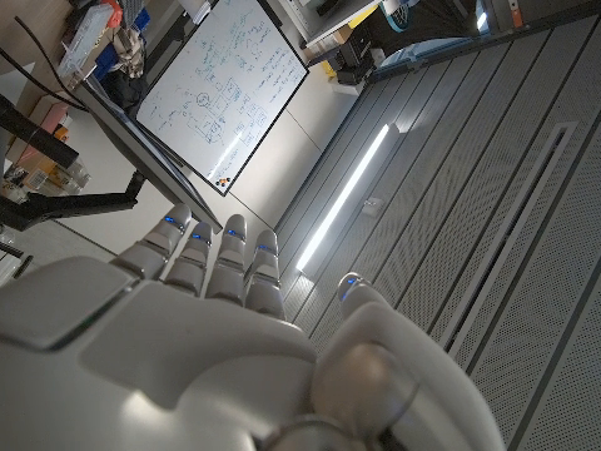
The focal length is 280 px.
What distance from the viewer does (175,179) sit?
0.591m

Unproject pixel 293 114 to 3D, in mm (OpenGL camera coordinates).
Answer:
(-68, 878, -2404)

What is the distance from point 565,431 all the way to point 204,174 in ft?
6.862

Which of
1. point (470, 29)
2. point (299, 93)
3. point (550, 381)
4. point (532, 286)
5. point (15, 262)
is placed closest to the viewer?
point (15, 262)

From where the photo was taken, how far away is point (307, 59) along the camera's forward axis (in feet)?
7.391

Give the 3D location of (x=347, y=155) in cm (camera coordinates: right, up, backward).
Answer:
(38.3, 53.5, -236.5)

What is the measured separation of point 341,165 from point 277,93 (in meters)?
0.738

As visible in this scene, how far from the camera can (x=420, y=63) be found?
227.7 cm

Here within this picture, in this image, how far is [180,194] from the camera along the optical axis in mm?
594

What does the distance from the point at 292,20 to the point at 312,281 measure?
5.823 feet

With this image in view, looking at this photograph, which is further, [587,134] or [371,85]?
[371,85]

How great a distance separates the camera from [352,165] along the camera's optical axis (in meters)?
2.261

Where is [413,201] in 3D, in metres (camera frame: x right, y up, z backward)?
(0.668, 0.133, -1.715)

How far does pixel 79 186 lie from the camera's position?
127.5 cm

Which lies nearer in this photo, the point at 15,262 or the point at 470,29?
the point at 15,262

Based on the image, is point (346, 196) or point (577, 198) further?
point (346, 196)

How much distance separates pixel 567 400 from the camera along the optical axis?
937mm

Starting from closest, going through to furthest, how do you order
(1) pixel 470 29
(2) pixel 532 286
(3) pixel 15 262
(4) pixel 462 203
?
(3) pixel 15 262, (2) pixel 532 286, (4) pixel 462 203, (1) pixel 470 29

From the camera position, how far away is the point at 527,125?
148.0 cm

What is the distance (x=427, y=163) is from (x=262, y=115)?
1181 millimetres

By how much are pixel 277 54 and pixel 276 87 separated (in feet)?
0.643

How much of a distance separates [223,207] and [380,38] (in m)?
1.752

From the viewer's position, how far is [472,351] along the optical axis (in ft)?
3.802
